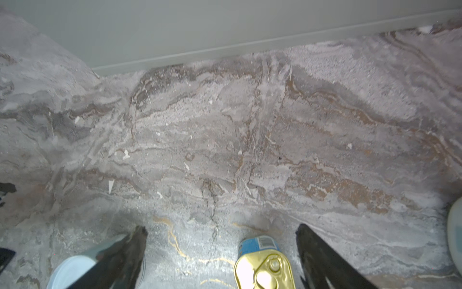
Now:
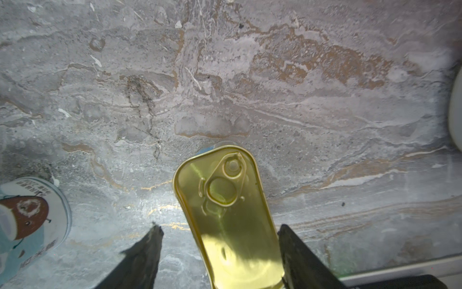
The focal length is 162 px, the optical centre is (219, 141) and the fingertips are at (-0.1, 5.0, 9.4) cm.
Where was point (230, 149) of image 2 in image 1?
[273, 251]
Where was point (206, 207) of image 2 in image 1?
out of view
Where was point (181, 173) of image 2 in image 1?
[238, 263]
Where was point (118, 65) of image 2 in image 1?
[199, 171]
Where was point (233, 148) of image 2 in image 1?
[275, 251]
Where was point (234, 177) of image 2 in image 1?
[275, 273]
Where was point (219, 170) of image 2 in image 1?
[265, 266]
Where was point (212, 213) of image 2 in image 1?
out of view
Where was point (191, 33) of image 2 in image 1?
[247, 158]
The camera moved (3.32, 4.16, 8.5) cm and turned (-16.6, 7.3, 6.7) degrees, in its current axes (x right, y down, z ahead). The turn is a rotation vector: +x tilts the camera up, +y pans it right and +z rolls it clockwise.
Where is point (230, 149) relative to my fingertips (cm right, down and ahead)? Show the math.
In image 1: (273, 251)
Lens distortion: small, but non-square pixels can throw off triangulation
Depth: about 10.1 cm
Right of the camera = (x - centre x) * depth / focal length = (230 - 219) * 10.1 / 162 = 0.7 cm
Down from the camera = (y - centre y) * depth / focal length = (149 - 141) * 10.1 / 162 = 0.5 cm
Offset = (right, down, depth) - fingertips = (0.7, 0.5, 10.1) - (-0.1, 5.0, 9.4) = (0.8, -4.5, 0.7) cm
Is that point where the fingertips would close? no
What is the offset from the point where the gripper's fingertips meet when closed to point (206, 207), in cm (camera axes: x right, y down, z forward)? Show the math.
In image 1: out of view, so can't triangulate
Depth: about 10.6 cm
Right of the camera: about -0.9 cm
Down from the camera: about 4.1 cm
Offset = (right, down, depth) - fingertips = (-0.9, 4.1, 10.6) - (-0.1, 5.0, 9.4) = (-0.8, -0.9, 1.2) cm
Is that point where the fingertips would close? maybe
